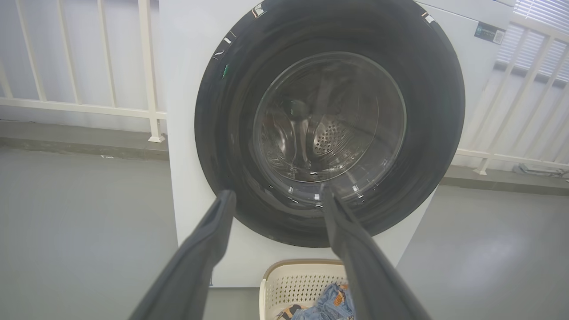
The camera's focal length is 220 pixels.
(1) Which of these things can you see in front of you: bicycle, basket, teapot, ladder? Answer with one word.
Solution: Basket
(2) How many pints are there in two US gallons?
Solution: 16 pints
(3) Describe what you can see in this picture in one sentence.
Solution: A white front-loading washing machine with a dark round door stands on a grey floor in front of white railings, with a basket of fabric below it and two gripper fingers in the foreground.
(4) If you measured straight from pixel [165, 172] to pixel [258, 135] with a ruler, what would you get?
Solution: ~819 mm
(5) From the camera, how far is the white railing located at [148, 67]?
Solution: ~950 mm
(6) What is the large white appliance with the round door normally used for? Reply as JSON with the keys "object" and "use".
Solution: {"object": "washing machine", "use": "washing clothes"}
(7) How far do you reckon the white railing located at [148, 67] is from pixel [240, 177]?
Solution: ~869 mm
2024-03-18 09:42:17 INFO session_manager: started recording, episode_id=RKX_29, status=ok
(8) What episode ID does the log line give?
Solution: RKX_29
